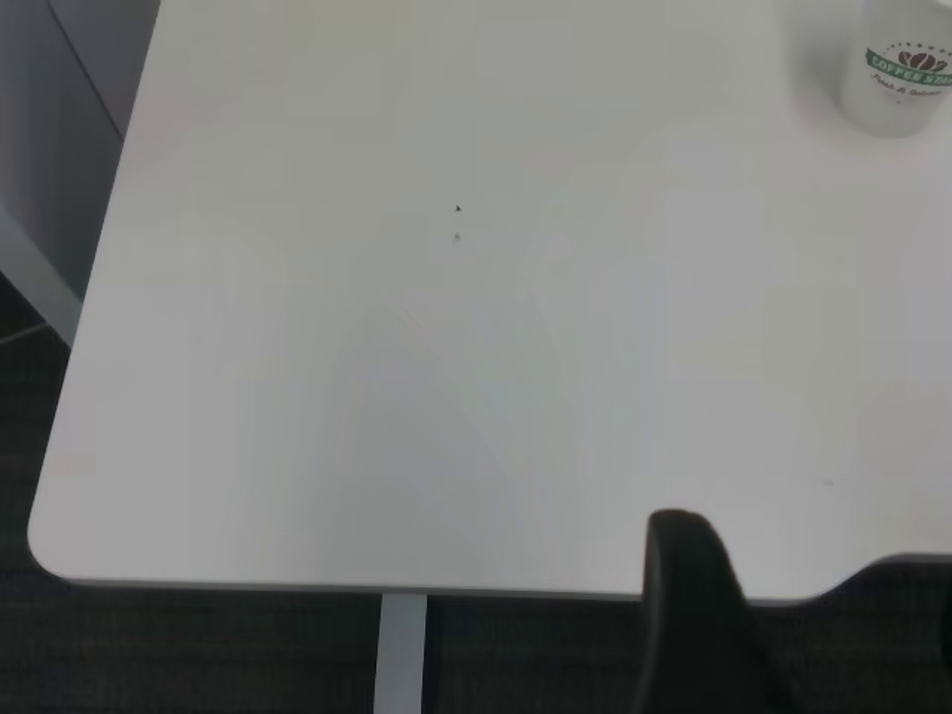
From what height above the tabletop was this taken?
48.1 cm

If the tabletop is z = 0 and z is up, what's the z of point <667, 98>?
0.0 cm

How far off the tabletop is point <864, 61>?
4.0 cm

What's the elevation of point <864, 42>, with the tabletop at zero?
5.0 cm

